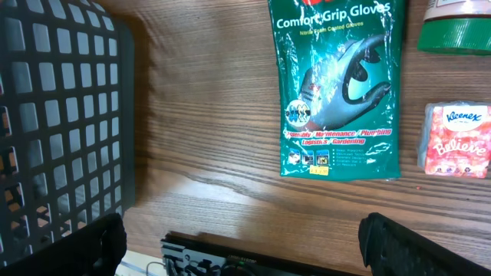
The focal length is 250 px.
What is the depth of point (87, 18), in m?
0.276
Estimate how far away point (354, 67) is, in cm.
26.3
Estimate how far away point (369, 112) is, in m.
0.269
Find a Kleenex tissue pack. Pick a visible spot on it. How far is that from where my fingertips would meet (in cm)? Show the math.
Where the fingertips would meet: pixel (243, 226), depth ≈ 9.5 cm
Kleenex tissue pack: pixel (456, 142), depth ≈ 24.5 cm
Ahead = object depth - fingertip depth = 24.5 - 9.5 = 15.0 cm
Right of the fingertips ≈ 21.0 cm
Down from the fingertips ≈ -3.0 cm
Straight-line distance = √(ahead² + right² + down²) = √(15.0² + 21.0² + (-3.0)²) = 26.0 cm
